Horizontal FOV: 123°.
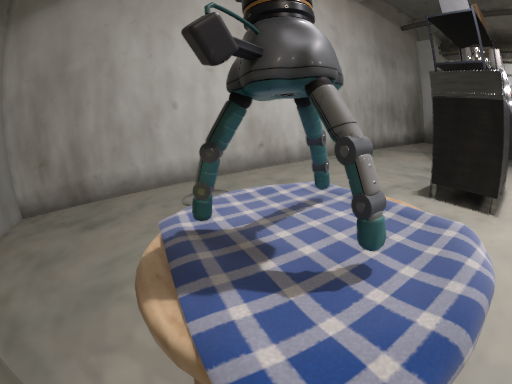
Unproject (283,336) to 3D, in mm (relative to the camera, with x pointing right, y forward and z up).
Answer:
(13, 95, -66)

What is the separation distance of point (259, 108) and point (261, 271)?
288.8 centimetres

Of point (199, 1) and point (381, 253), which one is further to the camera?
point (199, 1)

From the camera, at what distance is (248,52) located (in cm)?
12.5

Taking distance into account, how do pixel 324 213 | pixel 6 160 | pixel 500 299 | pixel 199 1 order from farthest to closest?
pixel 199 1
pixel 6 160
pixel 500 299
pixel 324 213

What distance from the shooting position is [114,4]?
1.747 meters

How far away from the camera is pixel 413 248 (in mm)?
147

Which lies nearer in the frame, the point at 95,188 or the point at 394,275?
the point at 394,275

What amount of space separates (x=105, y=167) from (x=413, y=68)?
6.282 meters

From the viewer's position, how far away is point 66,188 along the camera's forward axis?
2002 mm

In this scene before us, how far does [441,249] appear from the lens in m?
0.132

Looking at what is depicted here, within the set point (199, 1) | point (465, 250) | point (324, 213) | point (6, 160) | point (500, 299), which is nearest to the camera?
point (465, 250)

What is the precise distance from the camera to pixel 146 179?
240.9cm

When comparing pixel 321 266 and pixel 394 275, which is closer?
pixel 394 275

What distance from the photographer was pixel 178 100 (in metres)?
2.381

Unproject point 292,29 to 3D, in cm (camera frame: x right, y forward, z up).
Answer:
(2.5, 13.8, 11.3)

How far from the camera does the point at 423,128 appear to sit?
15.807ft

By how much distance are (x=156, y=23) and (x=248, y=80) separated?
2.832m

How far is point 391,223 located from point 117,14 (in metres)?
3.037

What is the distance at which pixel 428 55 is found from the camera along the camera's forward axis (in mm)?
4044

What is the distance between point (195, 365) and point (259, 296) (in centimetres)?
5.3

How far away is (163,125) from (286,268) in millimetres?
2558

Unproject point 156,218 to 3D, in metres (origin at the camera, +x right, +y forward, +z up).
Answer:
(-0.694, 1.565, -0.185)
